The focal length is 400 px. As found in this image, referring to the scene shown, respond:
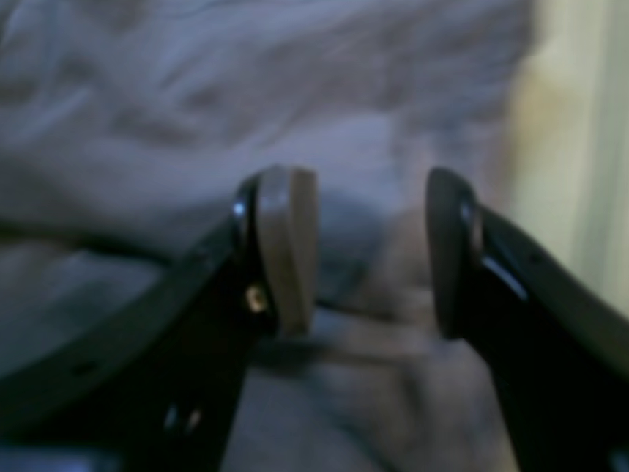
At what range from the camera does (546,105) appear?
0.179 m

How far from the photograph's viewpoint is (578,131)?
0.577 feet

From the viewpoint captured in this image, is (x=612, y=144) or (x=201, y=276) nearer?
(x=201, y=276)

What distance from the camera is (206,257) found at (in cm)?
8.7

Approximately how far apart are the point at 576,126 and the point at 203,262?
0.601ft

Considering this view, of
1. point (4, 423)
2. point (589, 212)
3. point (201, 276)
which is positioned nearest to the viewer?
point (4, 423)

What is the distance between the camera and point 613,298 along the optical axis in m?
0.163

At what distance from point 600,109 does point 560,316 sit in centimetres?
17.2

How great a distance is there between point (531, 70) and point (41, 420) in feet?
0.709

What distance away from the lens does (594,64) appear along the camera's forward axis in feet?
0.592

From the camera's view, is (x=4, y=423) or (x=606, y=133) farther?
(x=606, y=133)

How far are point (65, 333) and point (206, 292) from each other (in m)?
0.095

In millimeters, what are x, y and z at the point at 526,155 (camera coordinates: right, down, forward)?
(100, -38, 176)

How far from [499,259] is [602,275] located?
0.128 metres

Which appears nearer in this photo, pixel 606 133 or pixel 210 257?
pixel 210 257

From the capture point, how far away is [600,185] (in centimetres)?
17.1

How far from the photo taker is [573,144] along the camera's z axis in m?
0.175

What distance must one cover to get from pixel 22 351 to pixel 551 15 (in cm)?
26.6

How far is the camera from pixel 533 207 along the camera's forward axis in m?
0.172

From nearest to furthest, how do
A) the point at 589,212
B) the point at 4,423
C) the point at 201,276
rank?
the point at 4,423, the point at 201,276, the point at 589,212

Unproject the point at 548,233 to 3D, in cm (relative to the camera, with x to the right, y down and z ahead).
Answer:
(10.6, -0.1, 16.9)

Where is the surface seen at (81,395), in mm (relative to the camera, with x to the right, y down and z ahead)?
(-29, 20, 56)

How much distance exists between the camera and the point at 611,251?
0.545 feet
